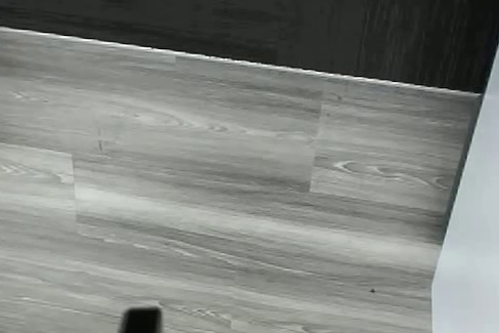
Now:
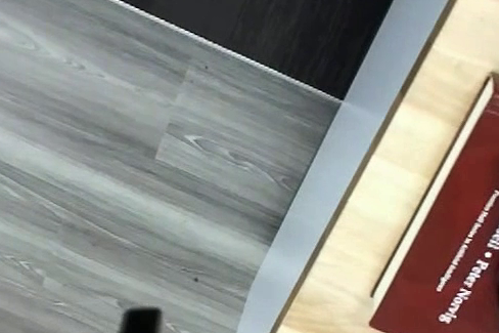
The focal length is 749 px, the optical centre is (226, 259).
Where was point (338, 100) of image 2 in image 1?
[478, 94]
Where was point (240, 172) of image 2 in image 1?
[393, 184]
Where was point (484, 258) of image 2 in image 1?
out of view
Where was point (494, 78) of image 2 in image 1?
out of view
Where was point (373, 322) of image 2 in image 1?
out of view
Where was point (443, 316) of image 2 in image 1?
out of view
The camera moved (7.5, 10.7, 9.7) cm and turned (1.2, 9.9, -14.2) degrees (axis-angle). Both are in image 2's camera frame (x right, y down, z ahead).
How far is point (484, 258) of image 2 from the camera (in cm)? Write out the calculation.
In image 1: out of view, so can't triangulate
Depth by eye ≈ 52.6 cm
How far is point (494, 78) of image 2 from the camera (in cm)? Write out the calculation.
In image 1: out of view, so can't triangulate
Depth by eye ≈ 48.7 cm
